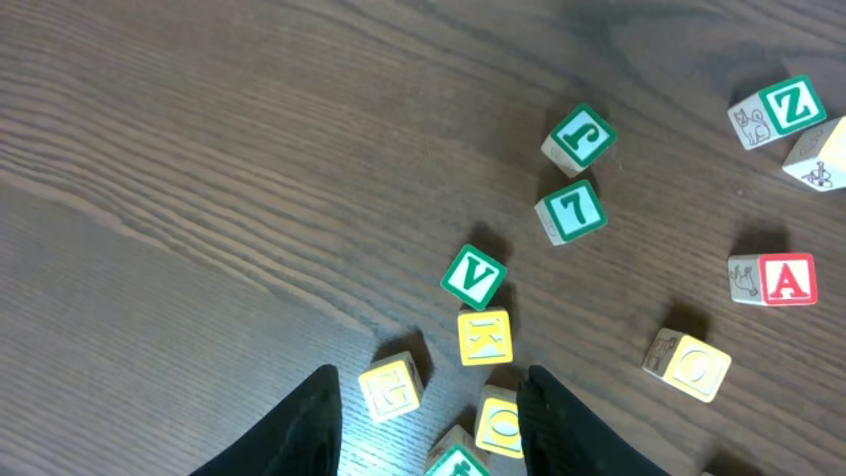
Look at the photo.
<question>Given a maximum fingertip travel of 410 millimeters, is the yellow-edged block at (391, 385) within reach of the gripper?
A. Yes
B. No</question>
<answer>A</answer>
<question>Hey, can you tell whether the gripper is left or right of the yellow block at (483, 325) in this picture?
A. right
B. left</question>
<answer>B</answer>
